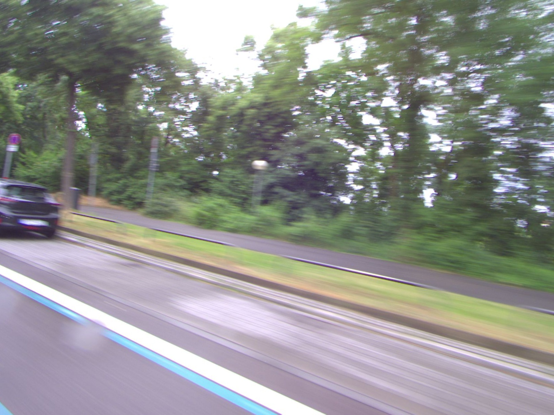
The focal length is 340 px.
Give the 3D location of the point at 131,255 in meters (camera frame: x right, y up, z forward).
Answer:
(-3.54, -1.12, 8.46)

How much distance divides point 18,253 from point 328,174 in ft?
52.6

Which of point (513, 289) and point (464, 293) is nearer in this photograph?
point (464, 293)

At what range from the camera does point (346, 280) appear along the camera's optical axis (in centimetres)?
692

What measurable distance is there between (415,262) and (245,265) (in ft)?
19.5

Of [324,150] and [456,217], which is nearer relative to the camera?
[456,217]

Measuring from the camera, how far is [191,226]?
604 inches

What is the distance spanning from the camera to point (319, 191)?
21093 millimetres

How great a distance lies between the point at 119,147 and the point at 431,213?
822 inches

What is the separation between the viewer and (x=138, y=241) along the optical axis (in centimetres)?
923

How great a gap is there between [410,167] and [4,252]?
39.1ft

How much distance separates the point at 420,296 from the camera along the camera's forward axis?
20.4 feet

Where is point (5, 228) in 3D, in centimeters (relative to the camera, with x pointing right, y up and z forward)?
(-662, -49, 865)

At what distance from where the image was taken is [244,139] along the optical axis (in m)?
22.2

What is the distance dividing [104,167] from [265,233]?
16536mm

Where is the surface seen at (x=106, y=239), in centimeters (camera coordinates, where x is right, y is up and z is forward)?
(-462, -85, 951)

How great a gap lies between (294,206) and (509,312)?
1547 cm

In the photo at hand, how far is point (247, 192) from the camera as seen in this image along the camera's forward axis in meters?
22.0

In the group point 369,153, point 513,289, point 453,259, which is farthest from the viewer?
point 369,153

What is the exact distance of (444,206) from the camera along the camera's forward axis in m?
21.9

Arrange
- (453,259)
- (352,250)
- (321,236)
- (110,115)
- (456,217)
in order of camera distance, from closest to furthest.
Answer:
1. (453,259)
2. (352,250)
3. (321,236)
4. (456,217)
5. (110,115)

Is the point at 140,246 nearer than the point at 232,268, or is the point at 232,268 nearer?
the point at 232,268

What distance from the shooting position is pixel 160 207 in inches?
678
